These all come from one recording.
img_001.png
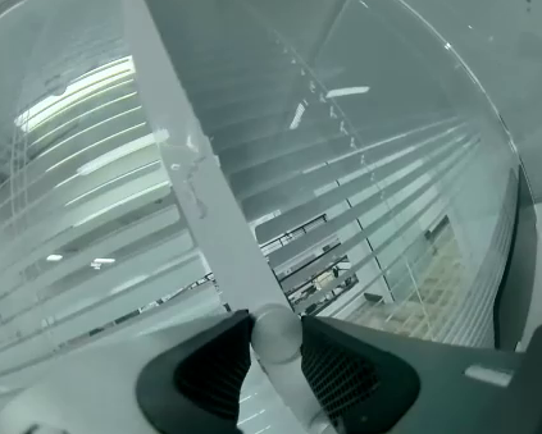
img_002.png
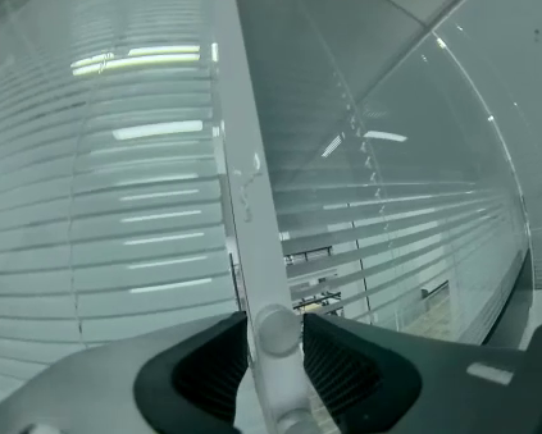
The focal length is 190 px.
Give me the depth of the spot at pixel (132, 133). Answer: 147 mm.
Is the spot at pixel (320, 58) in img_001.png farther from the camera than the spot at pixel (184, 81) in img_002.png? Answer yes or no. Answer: Yes.
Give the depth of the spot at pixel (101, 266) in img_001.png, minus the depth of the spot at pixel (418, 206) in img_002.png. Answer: -139 mm.
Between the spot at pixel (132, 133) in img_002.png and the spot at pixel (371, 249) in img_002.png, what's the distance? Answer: 270 mm.
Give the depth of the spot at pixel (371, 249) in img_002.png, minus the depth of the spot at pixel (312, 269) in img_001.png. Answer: 54 mm.
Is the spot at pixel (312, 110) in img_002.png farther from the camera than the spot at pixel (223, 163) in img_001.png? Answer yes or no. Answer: Yes.
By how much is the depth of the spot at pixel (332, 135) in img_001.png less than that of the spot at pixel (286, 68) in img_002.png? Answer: 41 mm.
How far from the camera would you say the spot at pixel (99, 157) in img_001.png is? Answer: 118 mm.
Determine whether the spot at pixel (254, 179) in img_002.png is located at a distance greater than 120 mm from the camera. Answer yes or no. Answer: Yes.
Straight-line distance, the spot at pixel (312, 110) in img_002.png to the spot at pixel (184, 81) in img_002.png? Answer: 154 mm.
